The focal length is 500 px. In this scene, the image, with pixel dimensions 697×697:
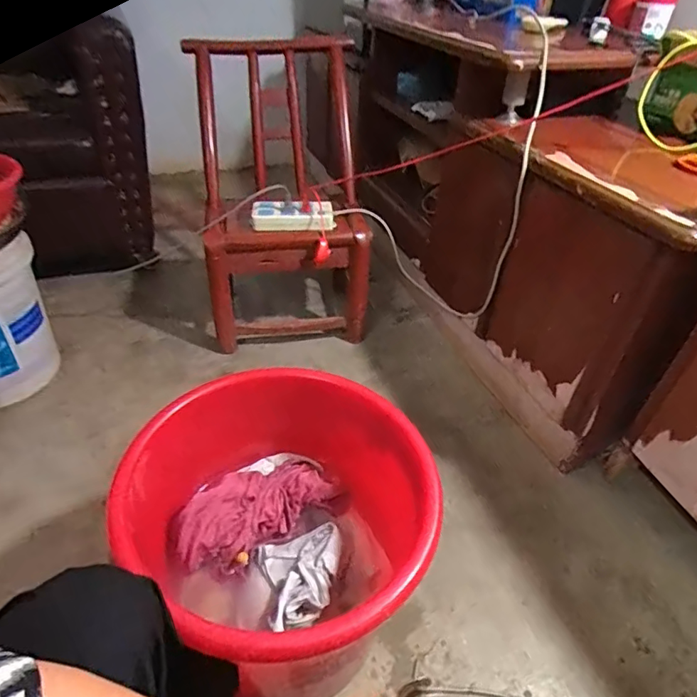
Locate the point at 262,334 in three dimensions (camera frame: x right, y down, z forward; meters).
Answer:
(-0.217, -0.035, 1.260)

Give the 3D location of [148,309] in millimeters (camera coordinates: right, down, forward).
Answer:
(-520, -101, 1302)

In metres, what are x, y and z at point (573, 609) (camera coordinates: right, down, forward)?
(0.363, 0.420, 0.809)

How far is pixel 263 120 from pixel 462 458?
972 millimetres

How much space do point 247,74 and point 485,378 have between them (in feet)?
3.138

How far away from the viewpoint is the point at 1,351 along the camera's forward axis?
0.979 m

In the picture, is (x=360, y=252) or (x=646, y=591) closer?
(x=646, y=591)

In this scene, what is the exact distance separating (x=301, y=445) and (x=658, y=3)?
1.172 metres

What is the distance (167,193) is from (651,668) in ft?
6.373

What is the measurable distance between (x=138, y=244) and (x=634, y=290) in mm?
1162

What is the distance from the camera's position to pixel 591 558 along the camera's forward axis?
872 mm

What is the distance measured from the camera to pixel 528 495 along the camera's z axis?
975 mm

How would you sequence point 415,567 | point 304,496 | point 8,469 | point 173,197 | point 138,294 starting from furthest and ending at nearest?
point 173,197, point 138,294, point 8,469, point 304,496, point 415,567

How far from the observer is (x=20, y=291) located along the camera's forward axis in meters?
0.928

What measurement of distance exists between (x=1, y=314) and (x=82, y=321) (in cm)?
37.7

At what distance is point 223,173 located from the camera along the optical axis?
1.958m

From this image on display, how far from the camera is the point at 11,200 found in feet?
3.091

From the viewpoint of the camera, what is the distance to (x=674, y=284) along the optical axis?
710 mm

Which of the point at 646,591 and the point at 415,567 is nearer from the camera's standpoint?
the point at 415,567

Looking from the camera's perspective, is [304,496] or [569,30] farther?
[569,30]

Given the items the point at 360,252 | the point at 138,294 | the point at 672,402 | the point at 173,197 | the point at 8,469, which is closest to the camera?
the point at 672,402

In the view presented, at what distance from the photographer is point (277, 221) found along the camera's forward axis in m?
1.154

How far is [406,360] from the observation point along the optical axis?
127.9 cm
